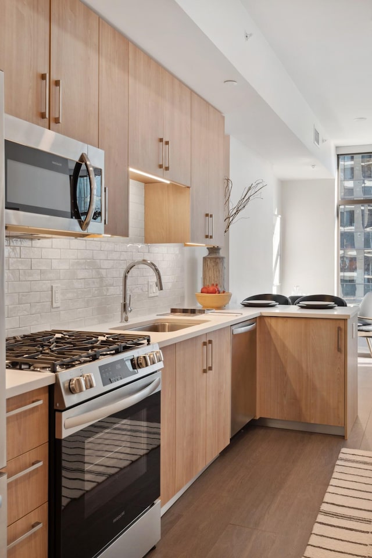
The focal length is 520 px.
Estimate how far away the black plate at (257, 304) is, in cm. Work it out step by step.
Opposite edges: (241, 303), (277, 303)
True size ≈ 30.1 cm
Size in the image = 277 - 241 = 36 px
Depth = focal length × true size / size in the image = 520 × 30.1 / 36 = 434.8 cm
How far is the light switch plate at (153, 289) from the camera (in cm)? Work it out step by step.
Opposite edges: (153, 279), (153, 297)
True size ≈ 12.1 cm
Size in the image = 297 - 279 = 18 px
Depth = focal length × true size / size in the image = 520 × 12.1 / 18 = 349.6 cm
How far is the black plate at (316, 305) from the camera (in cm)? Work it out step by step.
Opposite edges: (296, 304), (336, 306)
True size ≈ 31.3 cm
Size in the image = √((336 - 296)² + (306 - 304)²) = 40 px
Depth = focal length × true size / size in the image = 520 × 31.3 / 40 = 406.9 cm
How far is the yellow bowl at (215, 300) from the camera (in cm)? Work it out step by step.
Opposite edges: (196, 299), (230, 299)
True size ≈ 26.4 cm
Size in the image = 230 - 196 = 34 px
Depth = focal length × true size / size in the image = 520 × 26.4 / 34 = 403.8 cm
